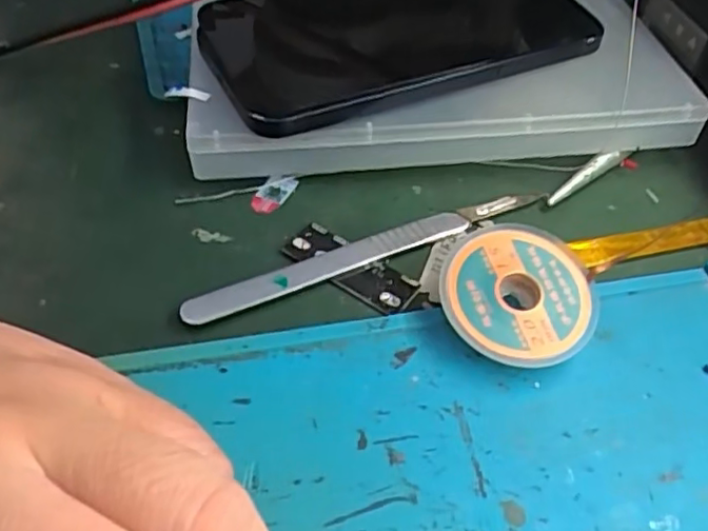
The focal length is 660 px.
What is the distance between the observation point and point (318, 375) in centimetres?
18.3

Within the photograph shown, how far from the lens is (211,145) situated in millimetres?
220

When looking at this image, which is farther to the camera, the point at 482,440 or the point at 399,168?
the point at 399,168

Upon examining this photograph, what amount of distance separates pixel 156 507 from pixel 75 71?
227mm

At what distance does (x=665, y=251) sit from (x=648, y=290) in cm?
2.3

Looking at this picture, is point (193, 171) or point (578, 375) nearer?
point (578, 375)

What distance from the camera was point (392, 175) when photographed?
240mm

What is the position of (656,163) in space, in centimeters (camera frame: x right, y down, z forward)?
(11.8, -3.9, 25.2)

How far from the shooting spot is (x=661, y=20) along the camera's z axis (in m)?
0.261

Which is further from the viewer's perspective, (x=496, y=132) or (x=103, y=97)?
(x=103, y=97)

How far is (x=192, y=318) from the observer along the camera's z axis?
7.56 inches

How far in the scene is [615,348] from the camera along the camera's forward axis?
19.2cm

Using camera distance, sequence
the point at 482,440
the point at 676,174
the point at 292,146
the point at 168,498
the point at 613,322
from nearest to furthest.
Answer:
1. the point at 168,498
2. the point at 482,440
3. the point at 613,322
4. the point at 292,146
5. the point at 676,174

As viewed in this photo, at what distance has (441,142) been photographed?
0.230m

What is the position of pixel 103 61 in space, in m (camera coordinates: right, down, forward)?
(-0.104, -0.085, 0.282)

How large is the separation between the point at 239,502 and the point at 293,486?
0.053 metres

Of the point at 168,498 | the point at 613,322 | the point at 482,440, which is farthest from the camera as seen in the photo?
the point at 613,322

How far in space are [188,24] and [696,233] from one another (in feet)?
0.730

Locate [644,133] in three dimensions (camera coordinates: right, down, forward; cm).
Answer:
(10.7, -4.9, 23.9)

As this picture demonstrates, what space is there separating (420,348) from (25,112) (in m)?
0.177

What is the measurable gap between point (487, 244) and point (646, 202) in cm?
8.3

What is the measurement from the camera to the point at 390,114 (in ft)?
0.748

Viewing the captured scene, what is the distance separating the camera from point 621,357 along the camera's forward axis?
19.1 centimetres
